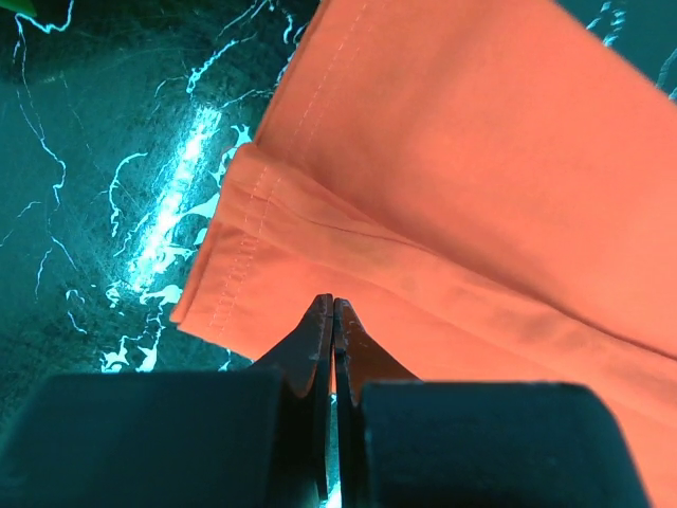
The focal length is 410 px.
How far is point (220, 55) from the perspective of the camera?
159 mm

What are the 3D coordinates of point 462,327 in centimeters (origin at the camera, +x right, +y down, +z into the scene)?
(6.1, 3.4, 20.4)

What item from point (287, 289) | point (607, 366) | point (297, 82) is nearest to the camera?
point (297, 82)

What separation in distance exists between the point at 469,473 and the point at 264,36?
0.552ft

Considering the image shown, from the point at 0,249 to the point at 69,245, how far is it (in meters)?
0.029

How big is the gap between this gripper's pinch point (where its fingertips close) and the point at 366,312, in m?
0.051

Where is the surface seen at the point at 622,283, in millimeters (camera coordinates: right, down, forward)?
(145, 13, 209)

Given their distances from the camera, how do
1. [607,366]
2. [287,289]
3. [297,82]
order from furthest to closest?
[607,366] > [287,289] > [297,82]

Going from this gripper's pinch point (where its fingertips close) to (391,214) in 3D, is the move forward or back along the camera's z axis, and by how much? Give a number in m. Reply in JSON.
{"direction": "forward", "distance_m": 0.033}

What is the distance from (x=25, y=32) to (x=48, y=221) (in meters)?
0.072

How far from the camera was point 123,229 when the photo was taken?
17.8 cm

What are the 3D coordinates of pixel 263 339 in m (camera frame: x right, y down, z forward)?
(-0.035, 0.038, 0.191)

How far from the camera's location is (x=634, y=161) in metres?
0.187

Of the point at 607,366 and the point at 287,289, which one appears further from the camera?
the point at 607,366

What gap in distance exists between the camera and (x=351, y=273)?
0.600 feet

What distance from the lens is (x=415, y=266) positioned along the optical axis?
185 millimetres

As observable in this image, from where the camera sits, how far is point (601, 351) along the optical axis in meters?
0.217

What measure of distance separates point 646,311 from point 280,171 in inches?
8.02

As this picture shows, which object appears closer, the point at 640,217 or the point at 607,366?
the point at 640,217

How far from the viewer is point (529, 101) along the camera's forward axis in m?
0.173

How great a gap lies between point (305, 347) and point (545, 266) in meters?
0.153

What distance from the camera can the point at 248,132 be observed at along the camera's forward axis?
17.0 cm

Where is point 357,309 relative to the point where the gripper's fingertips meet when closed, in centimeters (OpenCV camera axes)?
(1.0, 0.5, 4.7)

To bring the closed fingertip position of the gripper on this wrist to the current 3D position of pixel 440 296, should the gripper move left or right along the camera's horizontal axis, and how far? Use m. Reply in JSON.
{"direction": "right", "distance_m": 0.049}

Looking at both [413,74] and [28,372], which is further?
[28,372]

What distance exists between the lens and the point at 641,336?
22.2cm

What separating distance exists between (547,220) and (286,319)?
0.131m
